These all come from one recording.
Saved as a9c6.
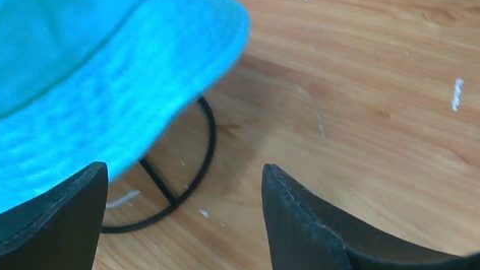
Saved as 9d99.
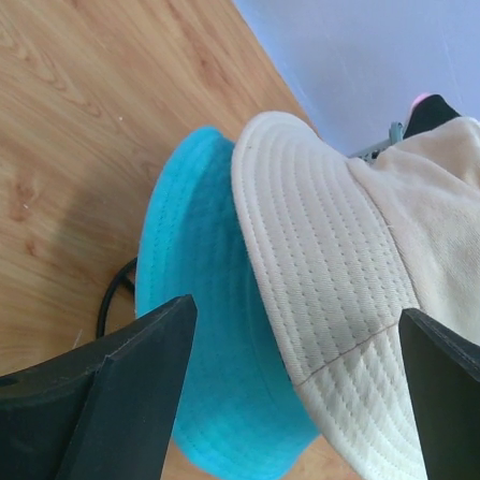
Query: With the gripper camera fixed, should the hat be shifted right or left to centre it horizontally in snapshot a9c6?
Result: right
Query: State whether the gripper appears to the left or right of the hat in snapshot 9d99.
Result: left
